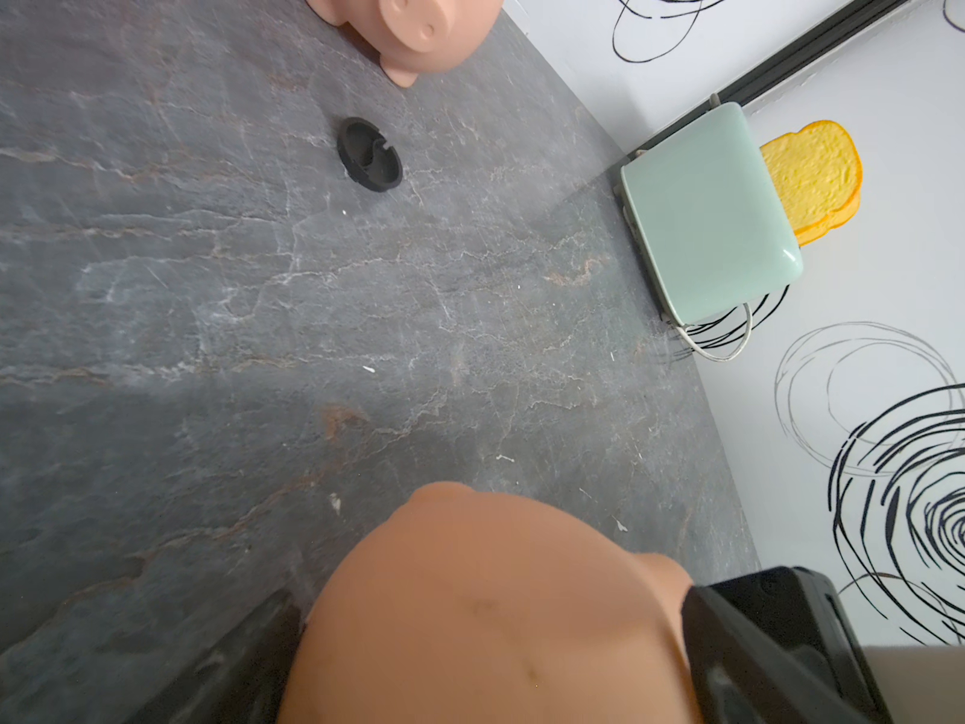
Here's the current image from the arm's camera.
[request] need to line the fingers up with the peach-tan piggy bank at column 421, row 34, which way, left or right?
[reply] left
